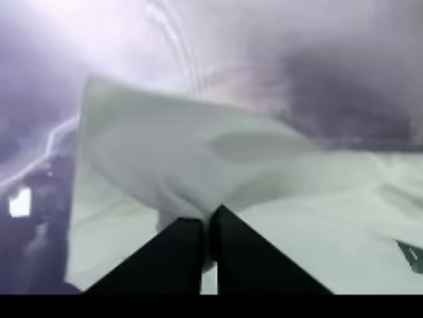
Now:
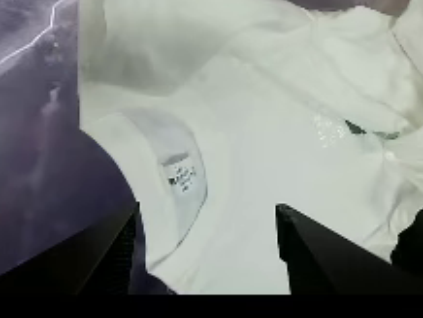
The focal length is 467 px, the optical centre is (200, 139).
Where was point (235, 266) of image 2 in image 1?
out of view
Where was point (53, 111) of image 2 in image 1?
[40, 252]
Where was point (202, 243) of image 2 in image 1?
out of view
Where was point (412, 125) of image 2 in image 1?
out of view
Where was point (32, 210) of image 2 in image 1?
out of view
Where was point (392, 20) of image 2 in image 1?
out of view
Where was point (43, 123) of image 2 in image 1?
[27, 266]
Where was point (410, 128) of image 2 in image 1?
out of view
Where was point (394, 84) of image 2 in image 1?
out of view
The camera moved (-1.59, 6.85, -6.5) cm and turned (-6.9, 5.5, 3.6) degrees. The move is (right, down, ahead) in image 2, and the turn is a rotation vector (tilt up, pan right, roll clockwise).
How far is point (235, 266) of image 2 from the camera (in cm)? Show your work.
Same point in image 1: out of view, so can't triangulate
Depth by eye ≈ 46.5 cm
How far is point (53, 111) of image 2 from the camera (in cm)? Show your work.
Same point in image 1: (40, 252)
Lens distortion: small
With the camera's turn undone = (40, 252) rotated by (6.9, -5.5, -3.6) degrees = (-2, 208)
Disparity in y = 208 - 111 = 97 px
Pixels from centre = 208 - 139 = 69 px
Depth = (focal length × move down - pixels from centre × move ahead) / disparity = (467 × 6.85 - 69 × (-6.5)) / 97 = (3198.95 - (-448.5)) / 97 = 3647.45 / 97 = 37.6 cm
